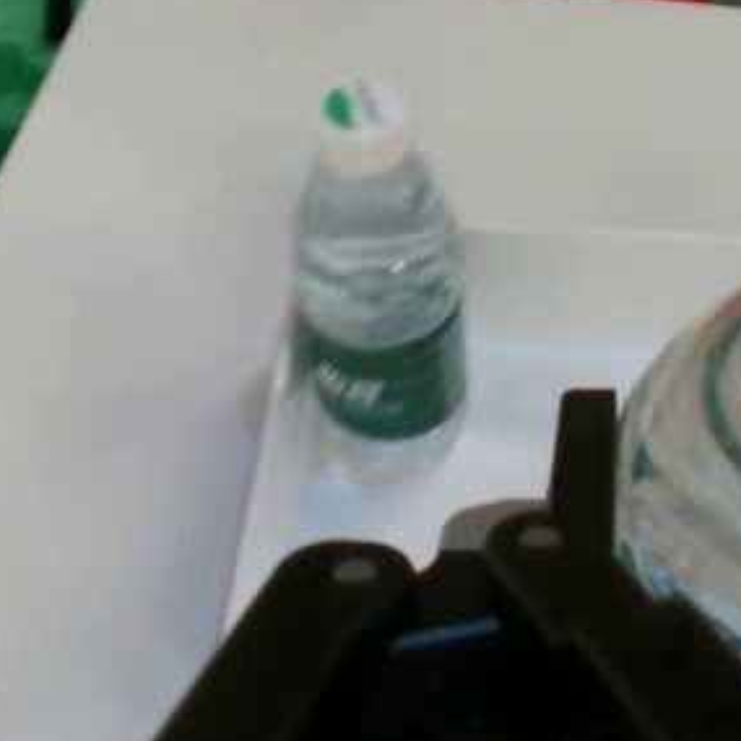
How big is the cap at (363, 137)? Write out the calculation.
True span ≈ 3.3 cm
Edge pixels: (353, 79), (371, 176)
Span in the image = √((371 − 353)² + (176 − 79)²) = 99 px
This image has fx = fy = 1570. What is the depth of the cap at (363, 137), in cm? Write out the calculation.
Distance = focal length × true span / span in the image = 1570 × 3.3 / 99 = 52.3 cm
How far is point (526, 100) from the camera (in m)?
0.778
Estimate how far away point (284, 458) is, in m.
0.582
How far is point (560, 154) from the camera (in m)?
0.755
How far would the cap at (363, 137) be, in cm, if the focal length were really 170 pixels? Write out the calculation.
Distance = focal length × true span / span in the image = 170 × 3.3 / 99 = 5.7 cm
